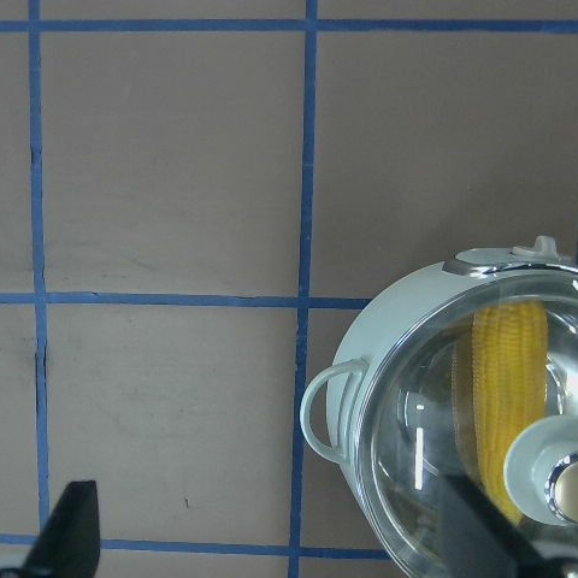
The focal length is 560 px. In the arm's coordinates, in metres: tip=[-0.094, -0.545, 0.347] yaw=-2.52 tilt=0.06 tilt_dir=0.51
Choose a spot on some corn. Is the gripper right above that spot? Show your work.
Corn: at (509, 337)
Where the gripper would land: (255, 316)
Error right in the picture ≈ 0.183 m
Error up in the picture ≈ -0.002 m
Picture right, in the arm's axes = (cos(yaw), sin(yaw)) = (cos(-2.52), sin(-2.52)) = (-0.813, -0.582)
Picture up, in the arm's axes = (-sin(yaw), cos(yaw)) = (0.582, -0.813)
Move = error right × picture right + error up × picture up = 0.183 × (-0.813, -0.582) + (-0.002) × (0.582, -0.813) = (-0.150, -0.105) m
New position = tip + move = (-0.094, -0.545) + (-0.150, -0.105) = (-0.244, -0.650) m
Length of the move = √((-0.150)² + (-0.105)²) = 0.183 m
Lined up (within 0.02 m)? 0.183 ≥ 0.02, so no
